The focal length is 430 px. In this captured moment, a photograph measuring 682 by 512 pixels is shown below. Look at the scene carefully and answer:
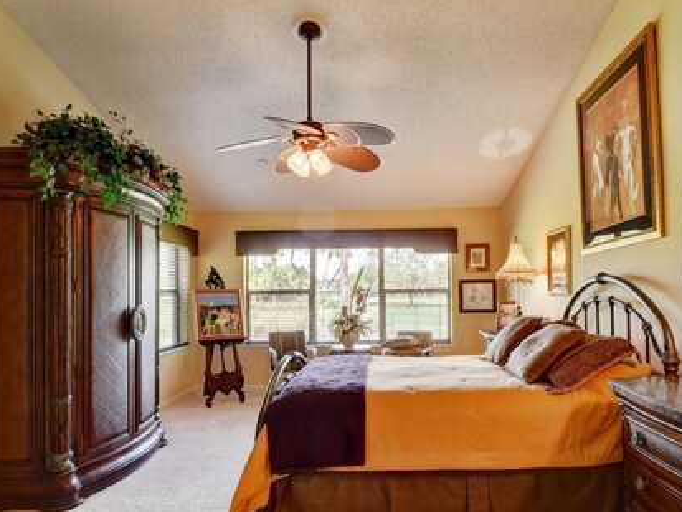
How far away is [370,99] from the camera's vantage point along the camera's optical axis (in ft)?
12.5

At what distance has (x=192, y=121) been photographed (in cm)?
411

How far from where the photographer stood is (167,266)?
5.30m

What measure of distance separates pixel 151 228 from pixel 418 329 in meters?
3.54

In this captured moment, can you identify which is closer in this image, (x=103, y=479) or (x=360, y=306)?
(x=103, y=479)

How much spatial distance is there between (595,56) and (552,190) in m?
1.15

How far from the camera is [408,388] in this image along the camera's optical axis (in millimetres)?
2362

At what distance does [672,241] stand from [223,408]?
440 cm

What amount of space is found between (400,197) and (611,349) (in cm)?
346

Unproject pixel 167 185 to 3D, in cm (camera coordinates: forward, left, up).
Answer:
(358, 139, 55)

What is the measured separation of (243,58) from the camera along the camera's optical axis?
3.43 metres

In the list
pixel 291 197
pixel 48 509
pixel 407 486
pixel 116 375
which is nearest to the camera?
pixel 407 486

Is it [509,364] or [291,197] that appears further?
[291,197]

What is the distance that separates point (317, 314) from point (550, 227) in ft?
10.3

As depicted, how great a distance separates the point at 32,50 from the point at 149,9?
1.07 meters

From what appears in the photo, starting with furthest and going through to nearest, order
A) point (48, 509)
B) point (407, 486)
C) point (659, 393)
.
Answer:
1. point (48, 509)
2. point (407, 486)
3. point (659, 393)

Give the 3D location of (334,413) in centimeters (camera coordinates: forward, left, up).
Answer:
(225, 3, -85)

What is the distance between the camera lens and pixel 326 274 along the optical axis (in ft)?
19.2

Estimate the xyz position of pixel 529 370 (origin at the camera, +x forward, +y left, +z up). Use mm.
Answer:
(2465, -1128, -690)

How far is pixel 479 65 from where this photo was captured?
3425mm

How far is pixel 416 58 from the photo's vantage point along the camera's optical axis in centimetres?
340

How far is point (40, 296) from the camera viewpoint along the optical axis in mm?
2785

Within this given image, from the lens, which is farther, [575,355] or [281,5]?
[281,5]
